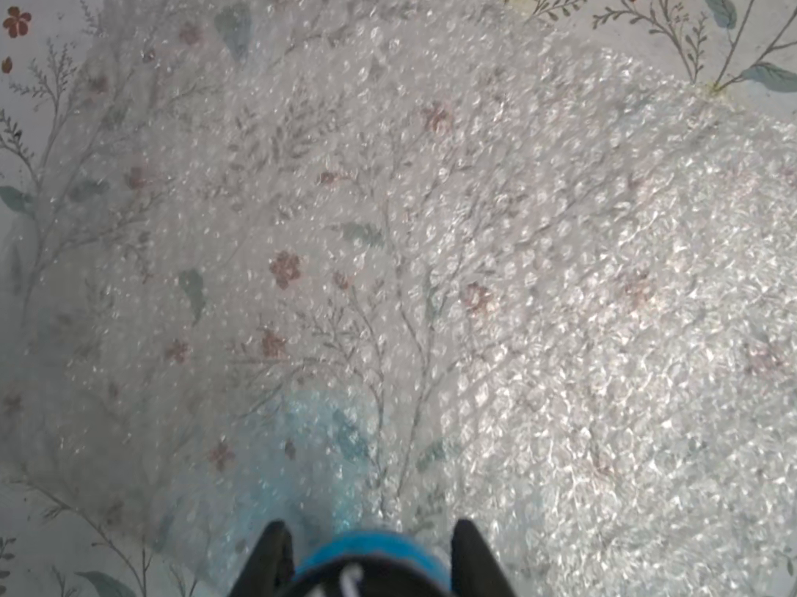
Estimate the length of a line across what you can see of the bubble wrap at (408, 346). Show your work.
Actual span ≈ 26.2 cm
Edges: (320, 542), (551, 30)
Span in pixels = √((551 − 320)² + (542 − 30)²) = 562 px
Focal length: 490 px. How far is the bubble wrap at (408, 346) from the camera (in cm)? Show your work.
Depth = focal length × actual span / span in pixels = 490 × 26.2 / 562 = 22.8 cm
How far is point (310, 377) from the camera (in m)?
0.25
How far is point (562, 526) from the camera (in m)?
0.23
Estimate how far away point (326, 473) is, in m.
0.24
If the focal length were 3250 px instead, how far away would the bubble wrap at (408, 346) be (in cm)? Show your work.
Depth = focal length × actual span / span in pixels = 3250 × 26.2 / 562 = 151.5 cm
